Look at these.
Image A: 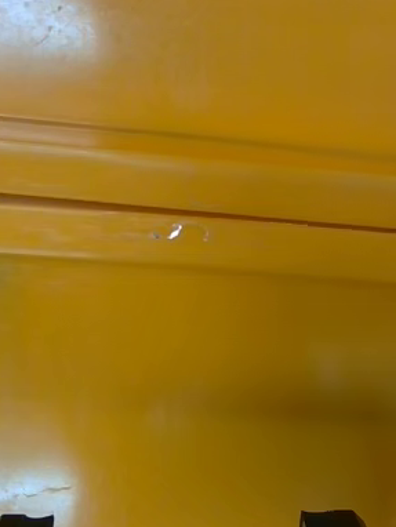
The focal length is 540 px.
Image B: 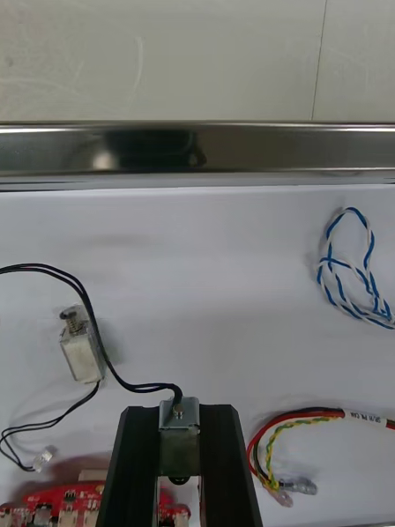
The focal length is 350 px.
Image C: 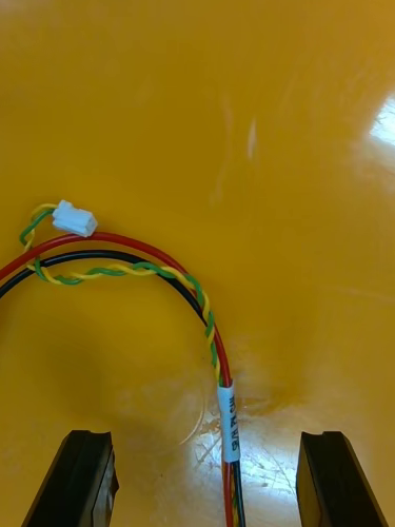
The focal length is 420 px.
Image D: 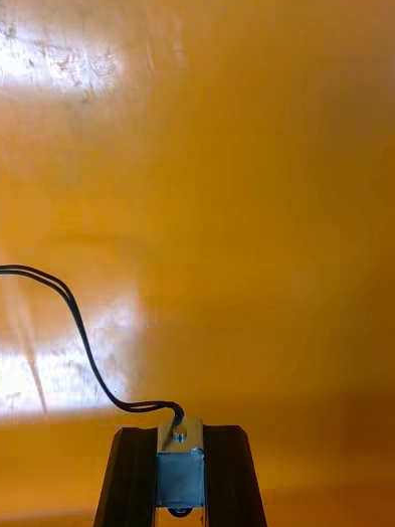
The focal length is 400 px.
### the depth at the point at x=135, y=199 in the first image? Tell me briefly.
Depth: 15.3 centimeters.

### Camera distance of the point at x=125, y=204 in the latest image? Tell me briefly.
10.6 centimeters, roughly.

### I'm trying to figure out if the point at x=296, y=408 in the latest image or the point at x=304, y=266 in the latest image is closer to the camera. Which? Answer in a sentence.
The point at x=304, y=266 in the latest image is in front.

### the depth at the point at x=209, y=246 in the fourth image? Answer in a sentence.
I'd say 11.4 centimeters.

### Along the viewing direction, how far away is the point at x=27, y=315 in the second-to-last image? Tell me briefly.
Somewhere near 10.6 centimeters.

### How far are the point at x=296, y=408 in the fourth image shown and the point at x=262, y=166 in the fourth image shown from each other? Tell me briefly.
approx 9.1 centimeters

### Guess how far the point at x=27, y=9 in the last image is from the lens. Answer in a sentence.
I'd say 8.4 centimeters.

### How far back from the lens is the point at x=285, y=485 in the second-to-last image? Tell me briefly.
Looks like 12.5 centimeters.

